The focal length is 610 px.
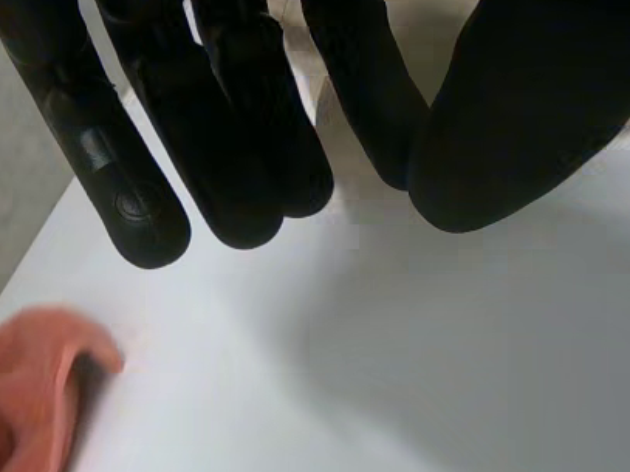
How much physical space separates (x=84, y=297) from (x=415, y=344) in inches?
10.16

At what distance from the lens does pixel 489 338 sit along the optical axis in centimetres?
14.3

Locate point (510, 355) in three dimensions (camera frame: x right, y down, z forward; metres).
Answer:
(0.044, 0.027, 0.137)

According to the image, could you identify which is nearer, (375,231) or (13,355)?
(375,231)

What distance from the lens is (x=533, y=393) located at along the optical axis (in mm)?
128

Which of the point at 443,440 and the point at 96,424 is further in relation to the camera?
the point at 96,424

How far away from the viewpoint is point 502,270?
151 mm

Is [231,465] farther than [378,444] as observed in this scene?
Yes

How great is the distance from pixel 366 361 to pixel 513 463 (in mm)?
52

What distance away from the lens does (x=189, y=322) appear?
24.8 cm

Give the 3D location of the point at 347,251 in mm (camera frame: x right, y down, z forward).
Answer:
(11, 5, 197)

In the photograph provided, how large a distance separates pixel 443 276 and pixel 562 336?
1.54 inches

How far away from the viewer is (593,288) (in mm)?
132

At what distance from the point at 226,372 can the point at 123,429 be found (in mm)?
64

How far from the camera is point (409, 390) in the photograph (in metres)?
0.15

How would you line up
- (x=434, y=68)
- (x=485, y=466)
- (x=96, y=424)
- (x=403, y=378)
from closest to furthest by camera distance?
(x=485, y=466) < (x=403, y=378) < (x=434, y=68) < (x=96, y=424)

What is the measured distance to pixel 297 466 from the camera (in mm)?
167

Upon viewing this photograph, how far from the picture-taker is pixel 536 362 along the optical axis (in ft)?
0.43

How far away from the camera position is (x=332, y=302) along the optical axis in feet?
0.63

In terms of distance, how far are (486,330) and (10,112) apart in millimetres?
500

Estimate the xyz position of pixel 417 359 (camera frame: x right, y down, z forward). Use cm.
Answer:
(2.6, 3.2, 15.5)

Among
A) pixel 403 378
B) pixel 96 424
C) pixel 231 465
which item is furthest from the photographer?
pixel 96 424

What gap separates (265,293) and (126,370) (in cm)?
9.0
